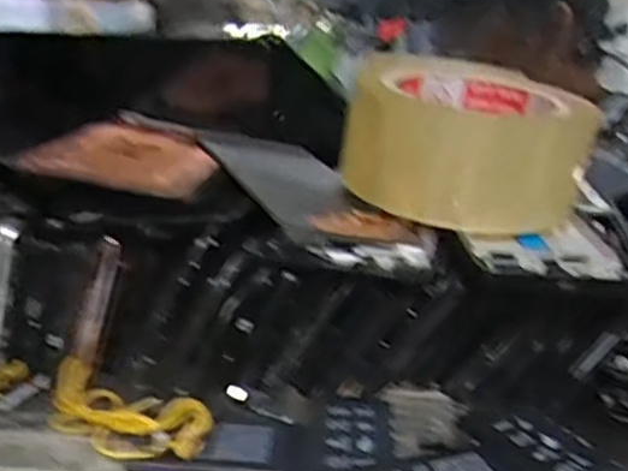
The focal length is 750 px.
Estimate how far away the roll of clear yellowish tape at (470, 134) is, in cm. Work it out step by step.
Edges: (346, 116), (578, 176)
Real size ≈ 11.3 cm
Apparent size = √((578 - 346)² + (176 - 116)²) = 240 px
Depth = focal length × real size / apparent size = 750 × 11.3 / 240 = 35.3 cm
